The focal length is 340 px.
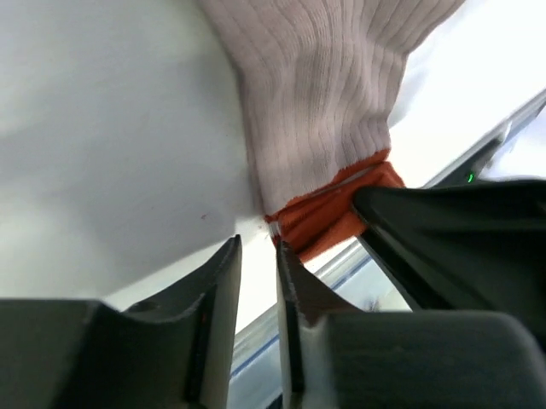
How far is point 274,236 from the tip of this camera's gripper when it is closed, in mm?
15

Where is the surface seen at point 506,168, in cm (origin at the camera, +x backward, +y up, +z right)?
(-65.3, 7.6, 46.4)

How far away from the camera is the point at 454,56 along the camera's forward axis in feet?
0.625

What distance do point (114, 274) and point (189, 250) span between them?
0.031 m

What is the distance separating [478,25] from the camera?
184 millimetres

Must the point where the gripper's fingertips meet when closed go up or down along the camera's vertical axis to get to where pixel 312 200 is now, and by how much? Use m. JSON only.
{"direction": "up", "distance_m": 0.020}

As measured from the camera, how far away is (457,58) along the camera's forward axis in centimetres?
19.6

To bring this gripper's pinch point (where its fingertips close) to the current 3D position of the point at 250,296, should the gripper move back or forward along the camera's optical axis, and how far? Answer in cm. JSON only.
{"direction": "forward", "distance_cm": 7.6}

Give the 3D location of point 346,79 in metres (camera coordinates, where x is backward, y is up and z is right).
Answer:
(-0.125, 0.048, 0.028)

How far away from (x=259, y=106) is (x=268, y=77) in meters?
0.011

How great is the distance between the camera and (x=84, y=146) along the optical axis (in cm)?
8.1

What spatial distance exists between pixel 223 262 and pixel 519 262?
10.5 cm

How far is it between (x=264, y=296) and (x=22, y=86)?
0.204m

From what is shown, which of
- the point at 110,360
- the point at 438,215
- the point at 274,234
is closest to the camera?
the point at 110,360

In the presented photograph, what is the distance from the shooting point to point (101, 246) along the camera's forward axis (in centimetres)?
10.6

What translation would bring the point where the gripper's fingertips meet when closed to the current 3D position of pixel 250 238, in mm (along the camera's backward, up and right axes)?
(-20, 2, -5)

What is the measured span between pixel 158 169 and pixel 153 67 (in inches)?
1.23

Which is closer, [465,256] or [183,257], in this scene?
[465,256]

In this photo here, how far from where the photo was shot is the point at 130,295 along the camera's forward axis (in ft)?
0.438

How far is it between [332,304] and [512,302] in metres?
0.069

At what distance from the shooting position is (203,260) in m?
0.154

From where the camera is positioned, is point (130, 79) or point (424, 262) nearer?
point (130, 79)

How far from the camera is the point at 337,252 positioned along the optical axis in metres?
0.298

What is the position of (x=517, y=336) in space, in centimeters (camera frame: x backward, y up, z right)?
(-3.2, -1.3, 2.4)

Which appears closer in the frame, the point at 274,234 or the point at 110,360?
the point at 110,360

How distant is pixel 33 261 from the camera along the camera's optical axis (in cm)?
9.3

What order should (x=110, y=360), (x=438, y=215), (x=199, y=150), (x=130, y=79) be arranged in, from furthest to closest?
(x=438, y=215)
(x=199, y=150)
(x=130, y=79)
(x=110, y=360)
